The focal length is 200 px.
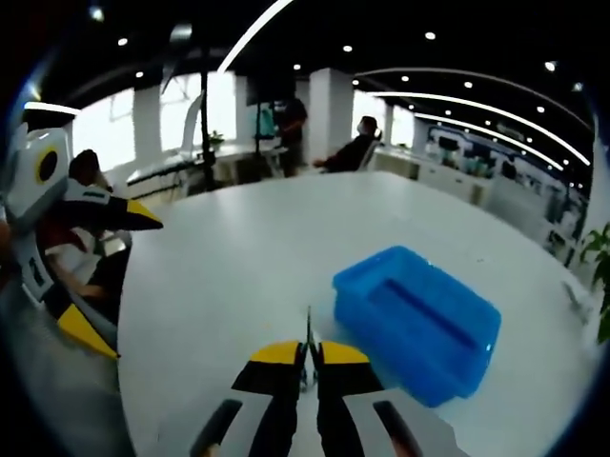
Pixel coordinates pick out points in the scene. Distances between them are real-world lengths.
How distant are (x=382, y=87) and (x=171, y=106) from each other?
4.540 metres

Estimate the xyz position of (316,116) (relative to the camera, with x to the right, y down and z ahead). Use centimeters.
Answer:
(17.9, -247.6, 341.5)

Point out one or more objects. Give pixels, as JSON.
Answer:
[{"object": "tweezers", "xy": [308, 333]}]

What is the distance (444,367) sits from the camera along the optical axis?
14.5 centimetres

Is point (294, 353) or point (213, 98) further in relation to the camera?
point (213, 98)

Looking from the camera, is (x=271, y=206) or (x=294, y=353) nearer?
(x=294, y=353)

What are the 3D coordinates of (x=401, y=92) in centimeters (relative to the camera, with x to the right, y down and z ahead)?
(223.9, -357.3, 343.9)

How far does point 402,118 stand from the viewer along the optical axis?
4.594m

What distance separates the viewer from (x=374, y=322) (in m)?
0.159

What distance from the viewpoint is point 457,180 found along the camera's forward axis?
72.17 inches

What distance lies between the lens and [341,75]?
284.1 centimetres

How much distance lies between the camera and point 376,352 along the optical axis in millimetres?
166

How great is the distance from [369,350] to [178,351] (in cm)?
19.6

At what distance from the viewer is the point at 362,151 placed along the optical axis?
1.584 meters

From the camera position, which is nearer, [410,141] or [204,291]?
[204,291]

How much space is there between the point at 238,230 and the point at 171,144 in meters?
4.120

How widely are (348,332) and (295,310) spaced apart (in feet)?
0.212

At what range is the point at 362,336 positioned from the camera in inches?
7.04
